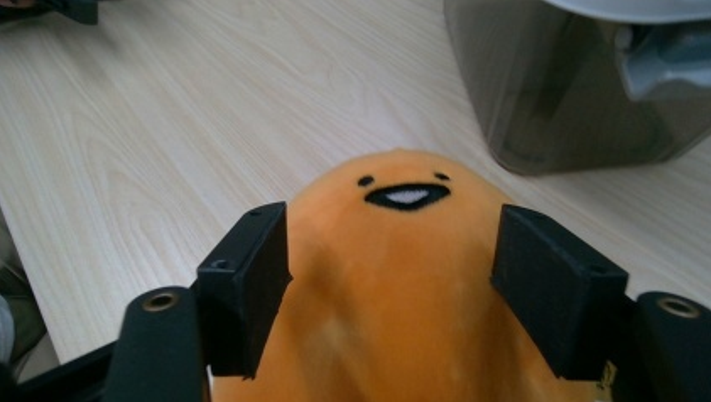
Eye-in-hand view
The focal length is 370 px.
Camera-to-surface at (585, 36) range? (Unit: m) 0.14 m
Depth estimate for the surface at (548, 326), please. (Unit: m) 0.08 m
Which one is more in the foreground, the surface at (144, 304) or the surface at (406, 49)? The surface at (144, 304)
